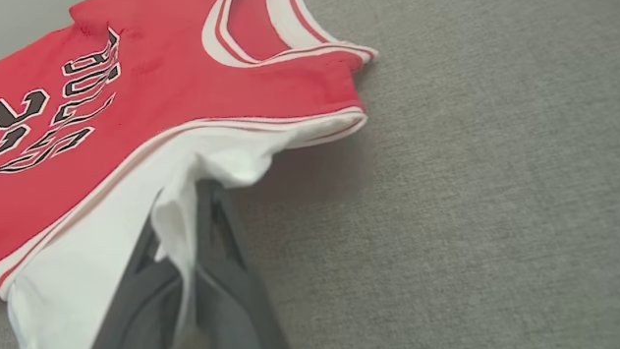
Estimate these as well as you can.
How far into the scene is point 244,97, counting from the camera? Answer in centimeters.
About 21.4 cm from the camera.
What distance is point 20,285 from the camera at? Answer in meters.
Its depth is about 0.149 m.
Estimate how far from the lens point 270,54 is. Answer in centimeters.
Depth: 25.0 cm.
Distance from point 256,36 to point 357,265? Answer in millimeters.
roughly 146 mm
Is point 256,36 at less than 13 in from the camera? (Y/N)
Y.
